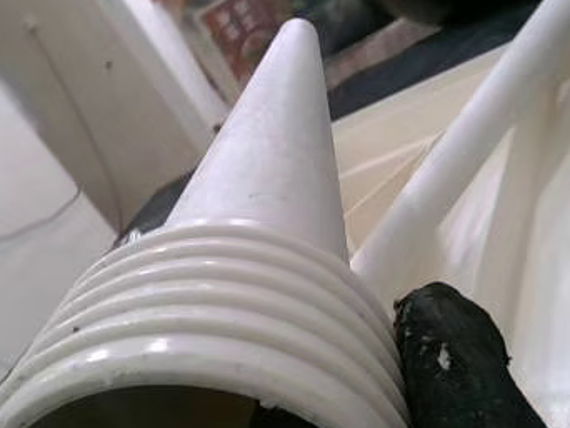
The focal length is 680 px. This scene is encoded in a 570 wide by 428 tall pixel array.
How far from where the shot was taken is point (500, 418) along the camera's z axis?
0.062 meters

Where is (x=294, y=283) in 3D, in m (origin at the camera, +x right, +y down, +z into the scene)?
(0.001, 0.008, 0.074)

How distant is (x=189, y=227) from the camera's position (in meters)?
0.084

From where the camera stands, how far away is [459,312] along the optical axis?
0.081m

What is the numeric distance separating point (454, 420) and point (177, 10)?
1180 millimetres

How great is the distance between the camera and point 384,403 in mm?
66

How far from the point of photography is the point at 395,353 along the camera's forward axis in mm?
79

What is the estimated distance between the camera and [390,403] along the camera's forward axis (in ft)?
0.222

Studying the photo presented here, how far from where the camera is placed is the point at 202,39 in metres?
1.201

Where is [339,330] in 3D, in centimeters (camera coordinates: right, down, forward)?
(0.6, 1.2, 7.0)

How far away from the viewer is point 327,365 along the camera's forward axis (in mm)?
65

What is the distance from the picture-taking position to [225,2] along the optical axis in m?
1.150

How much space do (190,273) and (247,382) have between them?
0.018 metres

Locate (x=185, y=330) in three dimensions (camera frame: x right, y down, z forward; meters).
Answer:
(-0.010, 0.011, 0.065)
